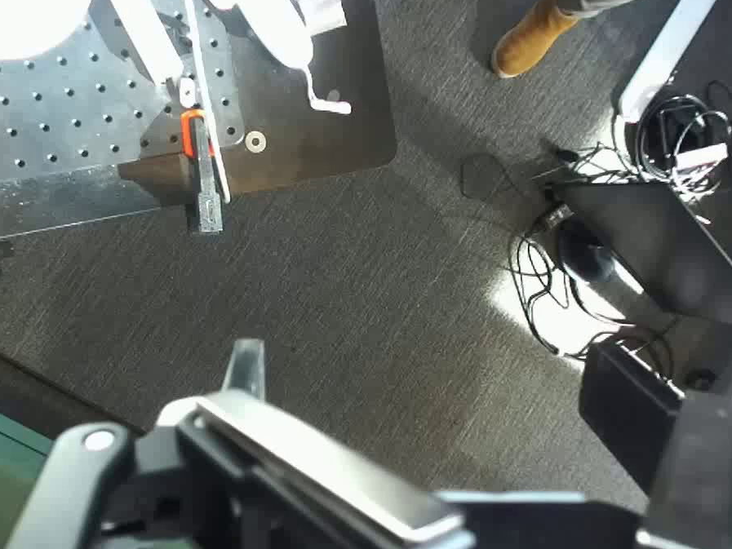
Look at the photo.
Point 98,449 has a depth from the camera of 9.1 cm.
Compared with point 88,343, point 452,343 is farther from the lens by 27.1 cm.
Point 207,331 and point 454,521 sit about 119.7 cm from each other.
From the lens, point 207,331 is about 121.9 cm away.
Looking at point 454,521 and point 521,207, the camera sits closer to point 454,521.
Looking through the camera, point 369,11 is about 55.8 cm away.
